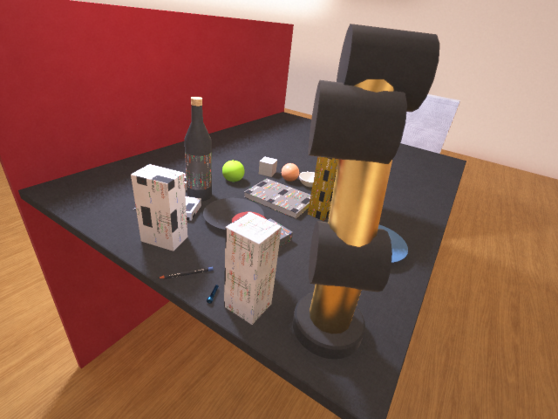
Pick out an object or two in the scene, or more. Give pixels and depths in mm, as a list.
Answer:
- box [160, 206]: 700 mm
- plate [227, 209]: 936 mm
- cube [268, 167]: 1155 mm

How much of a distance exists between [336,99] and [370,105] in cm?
4.4

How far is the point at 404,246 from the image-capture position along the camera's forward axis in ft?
2.76

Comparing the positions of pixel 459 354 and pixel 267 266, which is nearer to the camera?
pixel 267 266

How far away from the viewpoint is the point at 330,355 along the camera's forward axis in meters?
0.55

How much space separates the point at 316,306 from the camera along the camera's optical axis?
555 mm

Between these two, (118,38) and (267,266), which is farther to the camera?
(118,38)

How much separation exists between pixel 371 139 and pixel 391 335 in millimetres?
412

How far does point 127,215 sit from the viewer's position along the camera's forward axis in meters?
0.87

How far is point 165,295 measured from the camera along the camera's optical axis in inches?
26.24

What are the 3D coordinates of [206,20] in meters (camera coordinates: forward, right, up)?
(1.261, -0.294, 0.763)

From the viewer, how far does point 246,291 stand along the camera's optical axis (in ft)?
1.86

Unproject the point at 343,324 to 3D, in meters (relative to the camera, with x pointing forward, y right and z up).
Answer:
(0.551, 0.115, -0.202)

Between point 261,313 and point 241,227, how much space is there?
0.651 feet

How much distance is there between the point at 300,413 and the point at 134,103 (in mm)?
1385

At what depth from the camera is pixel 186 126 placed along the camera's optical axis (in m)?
1.37

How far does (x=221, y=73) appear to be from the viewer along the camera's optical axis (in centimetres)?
144.1

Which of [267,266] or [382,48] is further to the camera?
[267,266]
